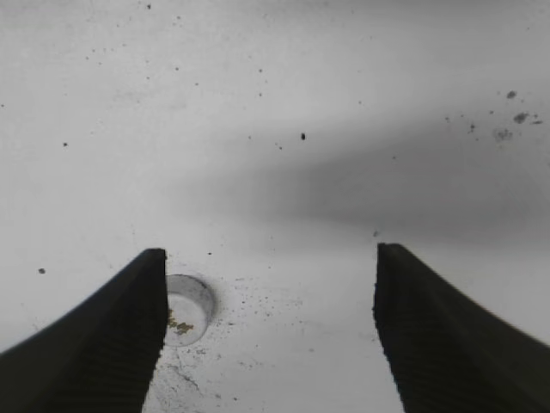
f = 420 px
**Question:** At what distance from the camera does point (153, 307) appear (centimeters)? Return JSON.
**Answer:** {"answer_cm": 10.6}

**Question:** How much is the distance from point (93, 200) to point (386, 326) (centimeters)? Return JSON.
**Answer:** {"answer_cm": 11.9}

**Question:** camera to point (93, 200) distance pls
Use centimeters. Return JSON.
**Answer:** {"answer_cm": 16.6}

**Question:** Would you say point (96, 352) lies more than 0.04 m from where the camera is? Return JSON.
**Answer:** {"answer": true}

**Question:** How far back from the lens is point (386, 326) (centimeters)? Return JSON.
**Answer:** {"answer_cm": 11.0}

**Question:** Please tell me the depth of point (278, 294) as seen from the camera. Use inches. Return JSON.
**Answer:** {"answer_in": 7.1}

